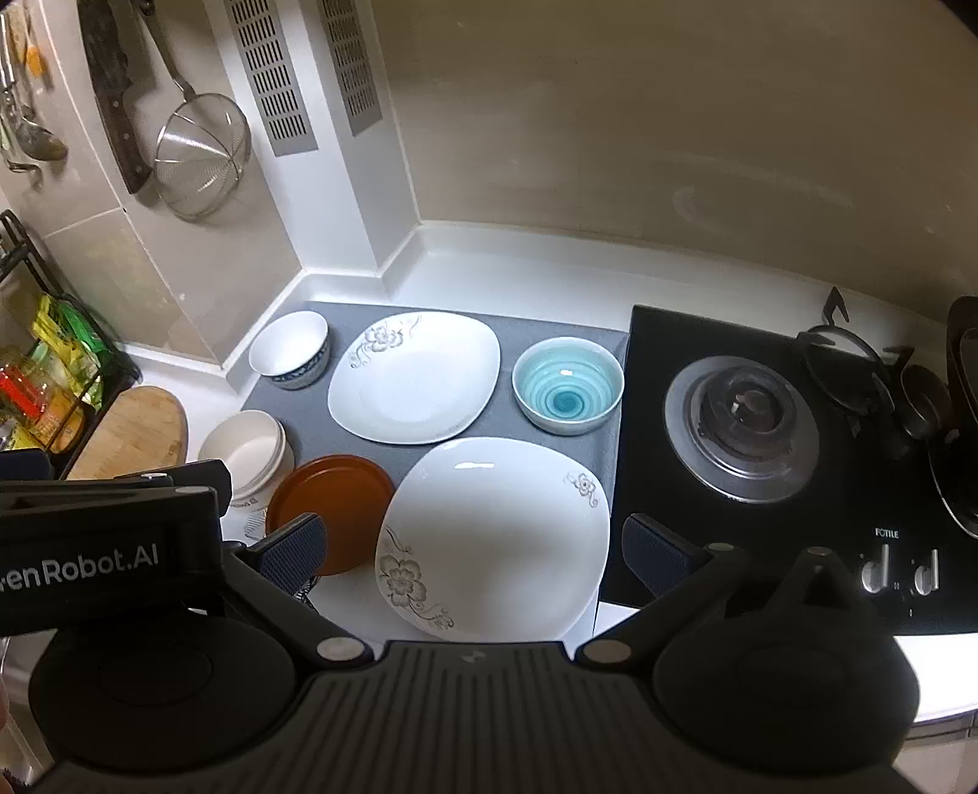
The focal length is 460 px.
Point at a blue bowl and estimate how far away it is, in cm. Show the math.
Pixel: (568, 384)
Endpoints: (513, 386), (623, 386)
Size in the image = 623 - 513 = 110 px
True size ~ 12.2 cm
Distance = focal length * true size / size in the image = 460 * 12.2 / 110 = 51.0 cm
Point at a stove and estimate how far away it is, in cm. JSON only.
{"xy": [735, 451], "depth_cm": 43.5}
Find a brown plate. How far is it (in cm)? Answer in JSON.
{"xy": [344, 489], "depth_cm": 48.2}
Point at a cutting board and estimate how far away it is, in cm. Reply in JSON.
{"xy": [140, 433], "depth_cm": 57.1}
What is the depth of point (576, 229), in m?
0.64
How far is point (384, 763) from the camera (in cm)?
3.6
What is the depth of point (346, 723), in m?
0.04
